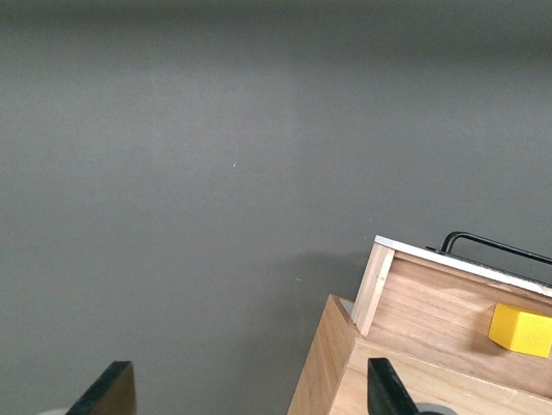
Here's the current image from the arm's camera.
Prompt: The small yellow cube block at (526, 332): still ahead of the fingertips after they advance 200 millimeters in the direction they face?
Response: Yes

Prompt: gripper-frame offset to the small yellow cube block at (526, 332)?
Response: Right: 30.2 centimeters / down: 8.0 centimeters / forward: 29.8 centimeters

